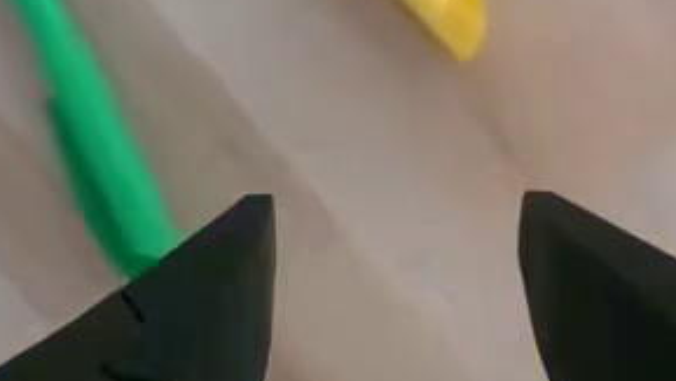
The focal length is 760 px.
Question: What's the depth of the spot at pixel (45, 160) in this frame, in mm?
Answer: 182

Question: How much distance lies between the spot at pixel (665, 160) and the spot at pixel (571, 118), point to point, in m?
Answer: 0.026

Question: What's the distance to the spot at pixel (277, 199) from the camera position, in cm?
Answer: 18.4

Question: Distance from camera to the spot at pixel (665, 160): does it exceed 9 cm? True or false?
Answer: true

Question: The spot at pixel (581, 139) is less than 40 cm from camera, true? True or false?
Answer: true

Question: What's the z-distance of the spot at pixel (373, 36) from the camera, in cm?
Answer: 17.5

